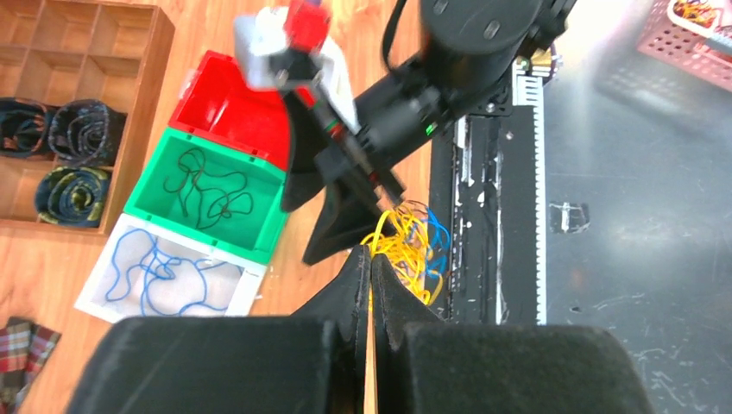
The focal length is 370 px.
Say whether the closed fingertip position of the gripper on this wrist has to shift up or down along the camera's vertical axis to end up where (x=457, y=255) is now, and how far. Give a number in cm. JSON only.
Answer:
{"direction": "down", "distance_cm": 4.4}

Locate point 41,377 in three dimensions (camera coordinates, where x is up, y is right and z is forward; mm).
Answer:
(-219, -436, 485)

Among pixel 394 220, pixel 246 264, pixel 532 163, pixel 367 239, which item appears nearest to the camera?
pixel 394 220

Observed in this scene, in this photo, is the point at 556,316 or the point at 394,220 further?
the point at 556,316

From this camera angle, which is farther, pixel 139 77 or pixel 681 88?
pixel 681 88

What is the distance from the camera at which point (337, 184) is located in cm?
22.6

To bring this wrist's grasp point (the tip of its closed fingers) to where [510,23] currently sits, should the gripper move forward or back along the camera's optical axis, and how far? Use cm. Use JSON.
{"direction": "forward", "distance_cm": 2.1}

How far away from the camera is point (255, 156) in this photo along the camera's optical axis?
46.7 centimetres

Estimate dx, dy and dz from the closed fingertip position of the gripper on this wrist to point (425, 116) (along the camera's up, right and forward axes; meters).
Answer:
(0.080, 0.035, 0.094)

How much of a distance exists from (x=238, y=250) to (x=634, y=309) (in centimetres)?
52.9

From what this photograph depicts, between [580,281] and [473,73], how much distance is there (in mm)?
425

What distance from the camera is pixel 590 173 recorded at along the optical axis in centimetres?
54.4

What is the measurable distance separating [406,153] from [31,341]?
56.9 centimetres

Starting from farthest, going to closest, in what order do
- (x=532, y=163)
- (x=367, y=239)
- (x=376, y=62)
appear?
(x=376, y=62)
(x=532, y=163)
(x=367, y=239)

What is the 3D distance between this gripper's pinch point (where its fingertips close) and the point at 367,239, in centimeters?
14.5

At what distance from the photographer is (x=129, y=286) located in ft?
1.583

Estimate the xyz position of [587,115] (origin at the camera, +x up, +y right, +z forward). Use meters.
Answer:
(0.146, 0.328, 0.564)

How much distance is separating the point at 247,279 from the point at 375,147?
317 millimetres

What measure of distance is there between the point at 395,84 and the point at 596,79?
48.8cm

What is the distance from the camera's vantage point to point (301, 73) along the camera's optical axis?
196mm

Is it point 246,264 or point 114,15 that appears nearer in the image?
point 246,264

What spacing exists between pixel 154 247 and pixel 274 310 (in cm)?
19.0

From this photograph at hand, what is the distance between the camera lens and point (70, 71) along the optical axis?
571 millimetres

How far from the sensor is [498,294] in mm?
507

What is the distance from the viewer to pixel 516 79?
1.893 feet

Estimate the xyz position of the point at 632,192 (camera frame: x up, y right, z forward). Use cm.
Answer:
(2.6, 37.8, 53.7)

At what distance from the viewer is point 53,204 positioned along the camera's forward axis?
0.483 metres
